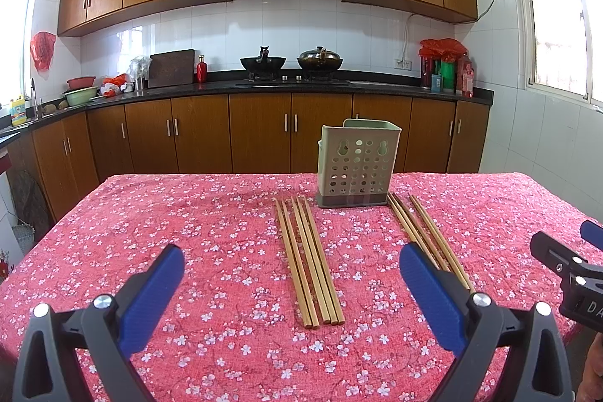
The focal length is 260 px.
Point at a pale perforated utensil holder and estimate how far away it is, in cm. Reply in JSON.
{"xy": [357, 153], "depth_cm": 39.9}
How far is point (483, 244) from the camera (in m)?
0.312
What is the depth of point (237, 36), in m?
1.799
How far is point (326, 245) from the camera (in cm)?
34.0
